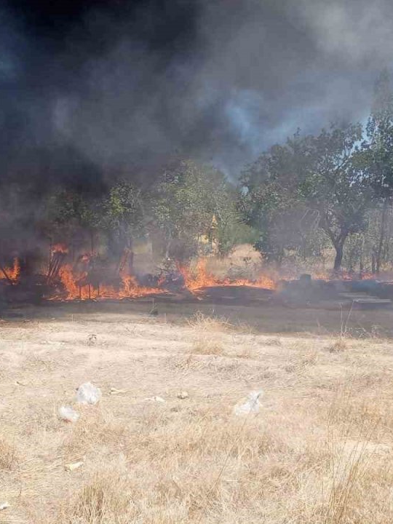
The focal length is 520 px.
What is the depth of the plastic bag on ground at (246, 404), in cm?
589.5
